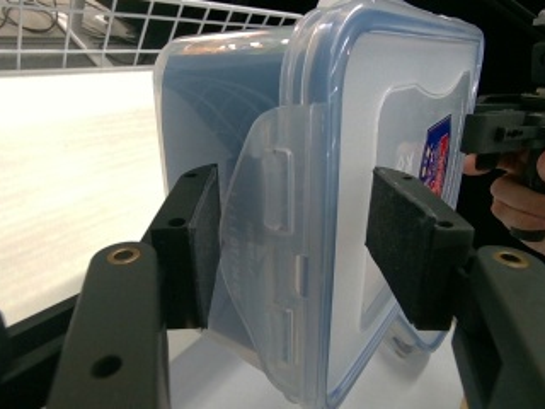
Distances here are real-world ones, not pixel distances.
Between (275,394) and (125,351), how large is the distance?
0.349 m

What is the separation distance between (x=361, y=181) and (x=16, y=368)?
0.121 metres

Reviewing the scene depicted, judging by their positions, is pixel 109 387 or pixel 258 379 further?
pixel 258 379

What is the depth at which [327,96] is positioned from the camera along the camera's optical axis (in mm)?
97

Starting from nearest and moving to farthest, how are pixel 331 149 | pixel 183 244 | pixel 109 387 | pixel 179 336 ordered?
pixel 109 387
pixel 183 244
pixel 331 149
pixel 179 336

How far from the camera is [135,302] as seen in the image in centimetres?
6.4

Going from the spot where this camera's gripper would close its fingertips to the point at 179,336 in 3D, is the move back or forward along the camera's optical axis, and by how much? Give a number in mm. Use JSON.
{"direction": "forward", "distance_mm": 229}

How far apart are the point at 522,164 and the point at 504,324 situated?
10.21 inches

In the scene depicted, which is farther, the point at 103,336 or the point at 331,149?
the point at 331,149

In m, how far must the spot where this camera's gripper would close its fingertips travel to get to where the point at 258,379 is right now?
0.305

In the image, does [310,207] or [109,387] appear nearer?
[109,387]

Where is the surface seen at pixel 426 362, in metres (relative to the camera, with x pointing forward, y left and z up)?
(0.488, -0.204, -0.209)

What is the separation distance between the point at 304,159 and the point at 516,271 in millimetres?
57

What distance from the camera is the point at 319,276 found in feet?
0.379

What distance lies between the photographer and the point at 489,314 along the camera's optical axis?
0.211 ft

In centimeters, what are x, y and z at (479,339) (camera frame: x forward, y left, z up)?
(7.0, -4.0, -2.6)

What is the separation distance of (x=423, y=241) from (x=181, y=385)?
1.019 ft

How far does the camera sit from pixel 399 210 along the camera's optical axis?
94mm

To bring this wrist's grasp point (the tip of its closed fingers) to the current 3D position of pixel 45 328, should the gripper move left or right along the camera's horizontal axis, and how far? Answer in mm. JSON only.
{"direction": "left", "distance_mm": 53}

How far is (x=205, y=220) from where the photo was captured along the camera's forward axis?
0.304 feet

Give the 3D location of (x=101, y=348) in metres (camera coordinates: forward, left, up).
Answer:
(0.055, 0.026, -0.022)

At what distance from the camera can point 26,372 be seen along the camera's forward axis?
6.2 cm

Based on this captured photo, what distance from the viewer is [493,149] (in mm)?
218

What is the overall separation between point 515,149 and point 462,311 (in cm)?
19.0

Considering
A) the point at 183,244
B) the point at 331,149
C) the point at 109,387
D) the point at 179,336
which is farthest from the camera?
the point at 179,336

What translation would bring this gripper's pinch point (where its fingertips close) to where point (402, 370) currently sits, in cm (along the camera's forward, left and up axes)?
(34.8, -15.3, -20.5)

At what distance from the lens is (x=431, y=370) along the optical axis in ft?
1.585
